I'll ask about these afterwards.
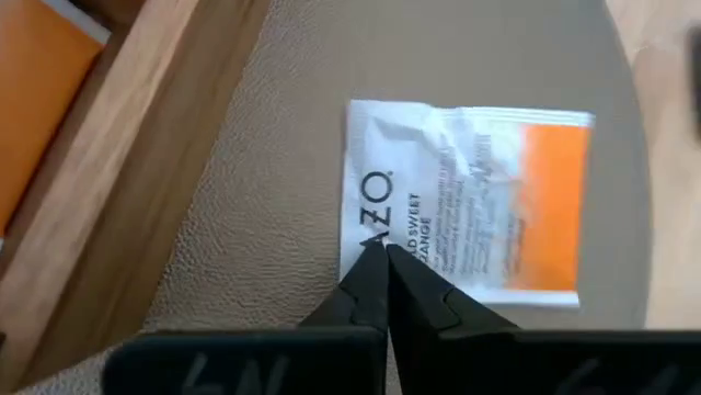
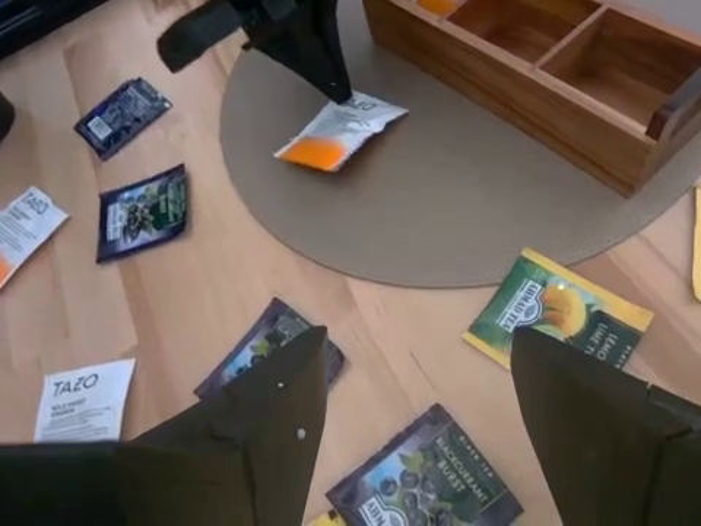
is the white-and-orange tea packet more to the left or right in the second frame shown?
Left.
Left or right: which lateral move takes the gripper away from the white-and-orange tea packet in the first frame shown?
Left.
